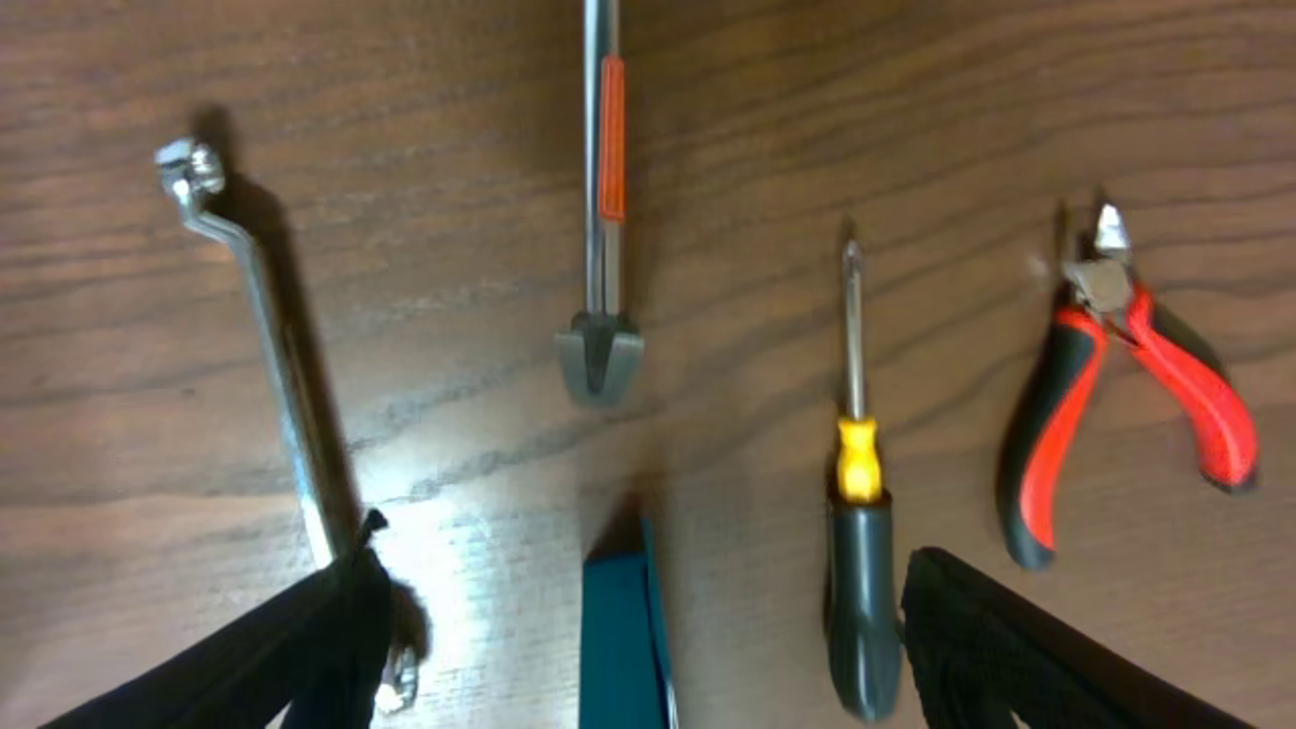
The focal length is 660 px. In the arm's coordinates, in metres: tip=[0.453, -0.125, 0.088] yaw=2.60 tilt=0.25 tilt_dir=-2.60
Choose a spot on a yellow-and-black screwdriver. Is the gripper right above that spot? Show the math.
Yellow-and-black screwdriver: pixel (861, 600)
Where the gripper would land: (603, 413)
Error right in the image ≈ 0.075 m
Error up in the image ≈ -0.055 m
Image right, in the arm's axes = (cos(yaw), sin(yaw)) = (cos(2.60), sin(2.60)) = (-0.857, 0.516)
Image up, in the arm's axes = (-sin(yaw), cos(yaw)) = (-0.516, -0.857)
Move = error right · image right + error up · image up = 0.075 · (-0.857, 0.516) + (-0.055) · (-0.516, -0.857) = (-0.036, 0.086) m
Goal = tip + move = (0.453, -0.125) + (-0.036, 0.086) = (0.417, -0.039) m
Length of the move = √((-0.036)² + 0.086²) = 0.093 m
Lined up (within 0.02 m)? 0.093 ≥ 0.02, so no
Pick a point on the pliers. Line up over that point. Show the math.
Pliers: pixel (1104, 302)
Where the gripper would land: (603, 413)
Error right in the image ≈ 0.140 m
Error up in the image ≈ 0.033 m
Image right, in the arm's axes = (cos(yaw), sin(yaw)) = (cos(2.60), sin(2.60)) = (-0.857, 0.516)
Image up, in the arm's axes = (-sin(yaw), cos(yaw)) = (-0.516, -0.857)
Move = error right · image right + error up · image up = 0.140 · (-0.857, 0.516) + 0.033 · (-0.516, -0.857) = (-0.137, 0.044) m
Goal = tip + move = (0.453, -0.125) + (-0.137, 0.044) = (0.316, -0.081) m
Length of the move = √((-0.137)² + 0.044²) = 0.144 m
Lined up to begin with (within 0.02 m)? 0.144 ≥ 0.02, so no
